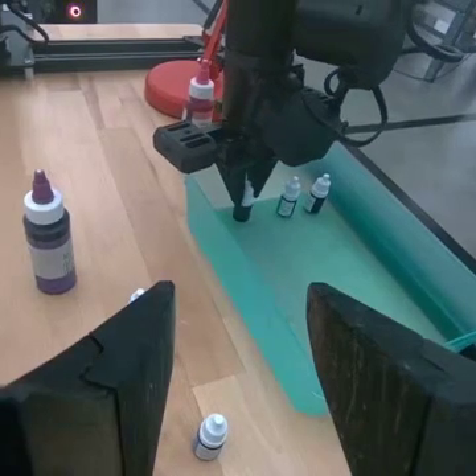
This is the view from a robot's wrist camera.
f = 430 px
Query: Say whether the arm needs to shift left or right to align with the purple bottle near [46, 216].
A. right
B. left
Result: B
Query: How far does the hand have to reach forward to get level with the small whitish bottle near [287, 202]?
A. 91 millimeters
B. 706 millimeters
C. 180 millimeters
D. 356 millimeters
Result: D
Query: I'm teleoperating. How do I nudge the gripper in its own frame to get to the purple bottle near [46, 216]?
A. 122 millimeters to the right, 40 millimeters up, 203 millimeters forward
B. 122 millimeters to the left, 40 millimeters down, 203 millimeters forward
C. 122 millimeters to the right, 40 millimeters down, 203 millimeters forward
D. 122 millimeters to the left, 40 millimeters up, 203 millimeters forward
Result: B
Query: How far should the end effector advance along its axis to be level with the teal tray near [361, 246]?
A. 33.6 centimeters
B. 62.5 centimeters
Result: A
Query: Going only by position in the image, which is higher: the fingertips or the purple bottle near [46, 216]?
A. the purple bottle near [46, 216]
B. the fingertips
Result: A
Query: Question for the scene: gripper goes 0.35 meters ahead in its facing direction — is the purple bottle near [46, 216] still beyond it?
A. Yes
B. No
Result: B
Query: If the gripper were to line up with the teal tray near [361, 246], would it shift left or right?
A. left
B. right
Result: B
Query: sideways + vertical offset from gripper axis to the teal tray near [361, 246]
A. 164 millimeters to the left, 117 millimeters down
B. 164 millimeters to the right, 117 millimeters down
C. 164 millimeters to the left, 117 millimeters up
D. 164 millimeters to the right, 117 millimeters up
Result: B
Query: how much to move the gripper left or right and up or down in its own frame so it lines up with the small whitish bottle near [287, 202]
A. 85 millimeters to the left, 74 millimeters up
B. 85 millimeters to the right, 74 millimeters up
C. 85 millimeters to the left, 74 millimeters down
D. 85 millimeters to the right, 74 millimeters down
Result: D
